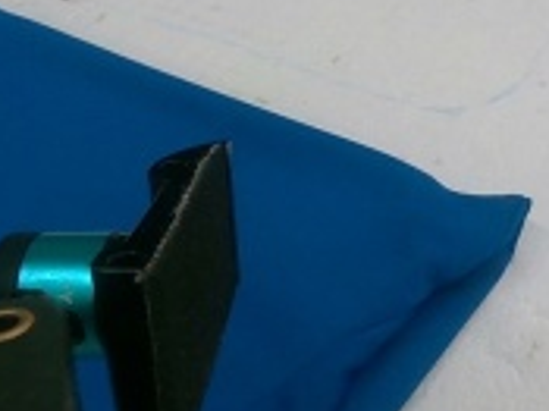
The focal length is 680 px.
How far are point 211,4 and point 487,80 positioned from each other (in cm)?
14.3

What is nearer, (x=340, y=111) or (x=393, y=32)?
(x=340, y=111)

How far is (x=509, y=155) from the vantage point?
0.24m

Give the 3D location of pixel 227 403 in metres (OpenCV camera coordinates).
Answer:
(-0.012, 0.053, 0.186)

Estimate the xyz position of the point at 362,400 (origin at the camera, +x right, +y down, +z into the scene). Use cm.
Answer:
(2.4, 5.1, 17.9)

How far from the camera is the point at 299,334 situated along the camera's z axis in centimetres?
19.6

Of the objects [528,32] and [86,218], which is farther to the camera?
[528,32]

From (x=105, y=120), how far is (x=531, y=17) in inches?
7.41

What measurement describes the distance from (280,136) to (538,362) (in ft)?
0.39

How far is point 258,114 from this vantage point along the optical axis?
0.852ft

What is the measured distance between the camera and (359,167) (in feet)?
0.76

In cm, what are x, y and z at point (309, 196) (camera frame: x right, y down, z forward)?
(1.2, -0.3, 23.0)

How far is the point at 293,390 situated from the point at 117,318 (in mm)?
115

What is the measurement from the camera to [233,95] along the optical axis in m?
0.28

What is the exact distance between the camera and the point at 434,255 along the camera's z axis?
200mm

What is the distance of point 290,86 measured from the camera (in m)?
0.28

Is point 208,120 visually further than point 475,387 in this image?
Yes

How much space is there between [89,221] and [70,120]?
0.06m

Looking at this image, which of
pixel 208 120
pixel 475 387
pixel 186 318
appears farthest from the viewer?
pixel 208 120

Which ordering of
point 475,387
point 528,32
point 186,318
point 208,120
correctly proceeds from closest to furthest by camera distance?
point 186,318 → point 475,387 → point 208,120 → point 528,32

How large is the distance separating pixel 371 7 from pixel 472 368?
189mm

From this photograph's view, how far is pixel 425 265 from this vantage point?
19.9 cm

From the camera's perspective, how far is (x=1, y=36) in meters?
0.32
